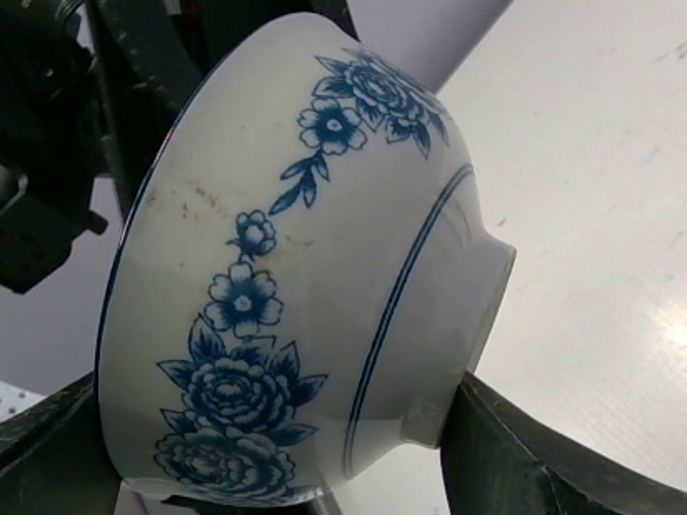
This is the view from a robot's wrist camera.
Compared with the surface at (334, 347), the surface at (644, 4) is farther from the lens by 54.7 cm.
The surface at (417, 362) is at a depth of 12.1 cm.
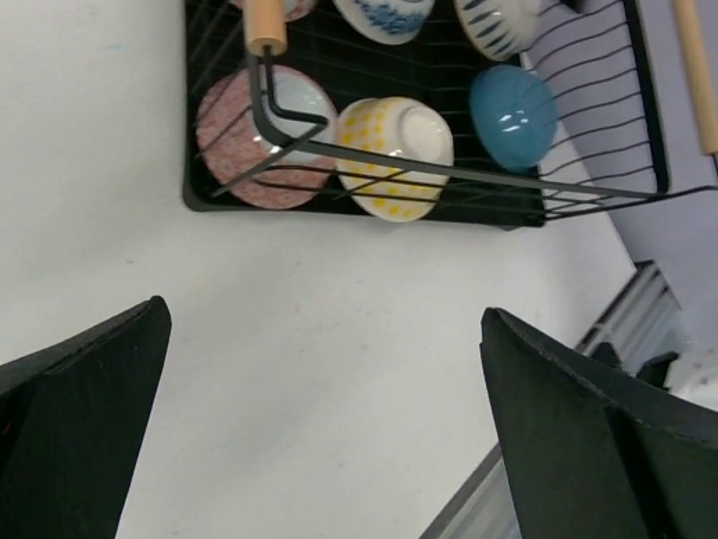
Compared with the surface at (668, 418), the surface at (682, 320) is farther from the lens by 77.1 cm.
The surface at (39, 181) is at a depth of 39.3 cm.
